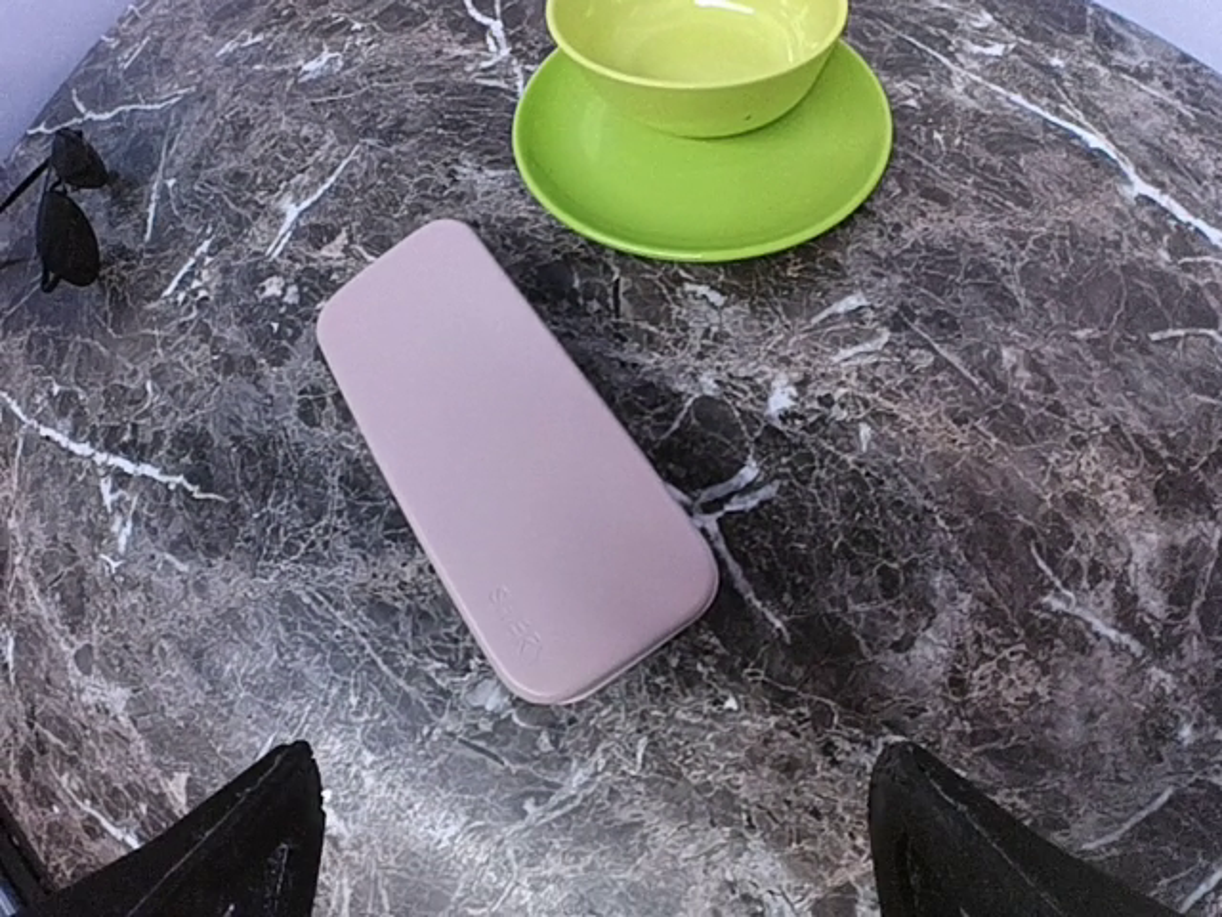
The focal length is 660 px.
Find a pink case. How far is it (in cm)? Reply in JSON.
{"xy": [566, 554], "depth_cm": 17.9}
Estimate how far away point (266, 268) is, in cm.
27.2
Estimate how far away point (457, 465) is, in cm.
19.2
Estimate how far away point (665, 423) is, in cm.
21.6
